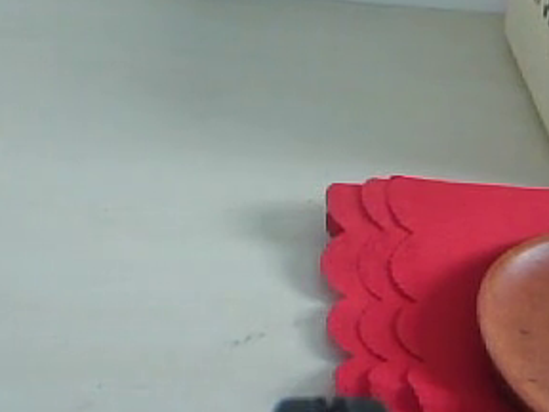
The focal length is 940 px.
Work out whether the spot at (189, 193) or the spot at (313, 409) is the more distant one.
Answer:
The spot at (189, 193).
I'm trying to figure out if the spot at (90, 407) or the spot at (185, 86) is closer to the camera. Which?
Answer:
The spot at (90, 407).
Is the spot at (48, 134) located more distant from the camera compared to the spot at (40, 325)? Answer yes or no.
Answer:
Yes.
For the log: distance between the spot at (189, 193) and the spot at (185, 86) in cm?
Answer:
About 11 centimetres.
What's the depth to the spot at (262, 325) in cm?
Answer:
About 38 centimetres.
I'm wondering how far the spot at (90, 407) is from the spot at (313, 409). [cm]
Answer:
About 25 centimetres.
